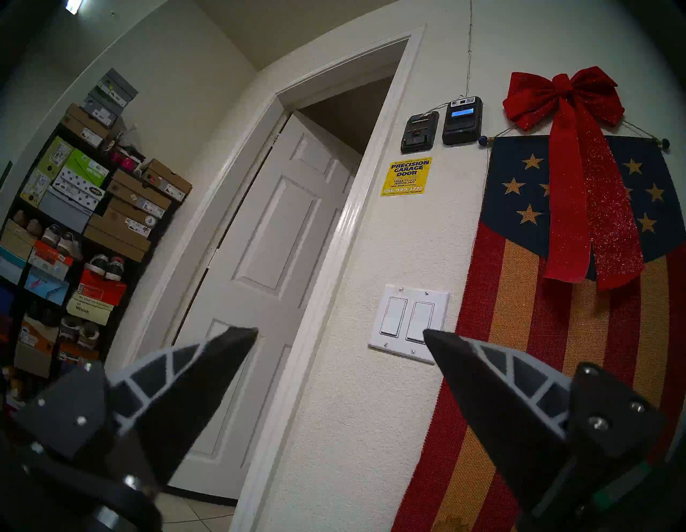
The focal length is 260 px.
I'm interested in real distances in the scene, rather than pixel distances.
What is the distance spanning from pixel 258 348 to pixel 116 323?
727 mm

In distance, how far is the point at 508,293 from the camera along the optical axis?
13.95 inches

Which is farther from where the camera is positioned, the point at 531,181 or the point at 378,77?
the point at 378,77

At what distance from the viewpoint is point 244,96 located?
1711mm

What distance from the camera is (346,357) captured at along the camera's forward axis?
0.449 meters

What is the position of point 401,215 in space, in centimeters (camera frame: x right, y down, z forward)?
(12.3, -10.0, 52.8)

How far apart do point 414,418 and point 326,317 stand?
0.761ft

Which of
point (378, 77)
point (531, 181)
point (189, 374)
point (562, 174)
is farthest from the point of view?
point (378, 77)

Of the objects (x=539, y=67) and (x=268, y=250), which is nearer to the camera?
(x=539, y=67)

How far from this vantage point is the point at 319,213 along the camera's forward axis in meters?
1.420

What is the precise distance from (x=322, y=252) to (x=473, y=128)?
0.999 m

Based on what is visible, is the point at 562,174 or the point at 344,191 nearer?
the point at 562,174

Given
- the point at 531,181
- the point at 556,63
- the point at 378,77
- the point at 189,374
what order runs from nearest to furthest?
1. the point at 189,374
2. the point at 531,181
3. the point at 556,63
4. the point at 378,77

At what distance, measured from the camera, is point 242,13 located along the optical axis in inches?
57.57

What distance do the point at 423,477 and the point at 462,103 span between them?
0.710 meters

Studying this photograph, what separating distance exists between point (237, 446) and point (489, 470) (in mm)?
1163

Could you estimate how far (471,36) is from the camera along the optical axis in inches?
27.17

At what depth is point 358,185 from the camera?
621 mm

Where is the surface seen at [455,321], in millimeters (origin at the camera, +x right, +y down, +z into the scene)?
(173, 86, 383)

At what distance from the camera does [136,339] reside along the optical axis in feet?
3.062

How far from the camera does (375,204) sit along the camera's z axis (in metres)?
0.578

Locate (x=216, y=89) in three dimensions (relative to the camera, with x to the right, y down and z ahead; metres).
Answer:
(-0.872, -1.222, 1.643)

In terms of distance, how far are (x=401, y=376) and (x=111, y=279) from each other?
1.305 meters
